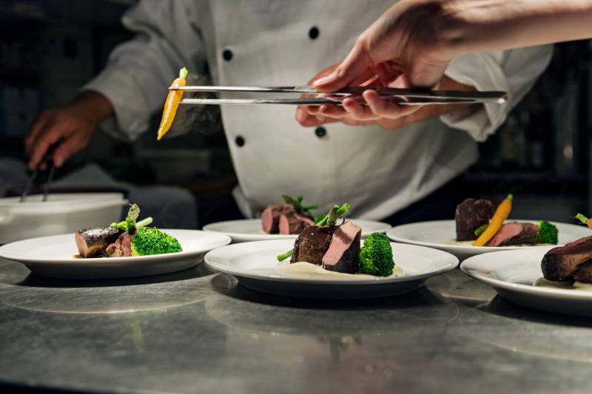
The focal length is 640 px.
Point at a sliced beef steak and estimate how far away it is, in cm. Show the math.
Location: (515, 234)
Edge pixels: (485, 245), (539, 229)
Span in pixels = sqrt((539 - 485)**2 + (245 - 229)**2) = 56 px
Real span ~ 7.2 cm
Depth = focal length * real span / span in pixels = 640 * 7.2 / 56 = 82.3 cm
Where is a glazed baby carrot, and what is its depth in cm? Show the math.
Location: (172, 104)
Edge pixels: (159, 140), (184, 67)
Span in pixels = sqrt((184 - 159)**2 + (140 - 67)**2) = 77 px
Real span ~ 7.9 cm
Depth = focal length * real span / span in pixels = 640 * 7.9 / 77 = 65.7 cm
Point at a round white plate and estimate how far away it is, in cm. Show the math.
Location: (271, 282)
Edge pixels: (207, 264), (456, 266)
Span in pixels = sqrt((456 - 207)**2 + (266 - 264)**2) = 249 px
Real span ~ 23.6 cm
Depth = focal length * real span / span in pixels = 640 * 23.6 / 249 = 60.7 cm
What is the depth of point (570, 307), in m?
0.533
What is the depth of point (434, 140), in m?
1.131
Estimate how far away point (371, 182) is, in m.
1.137
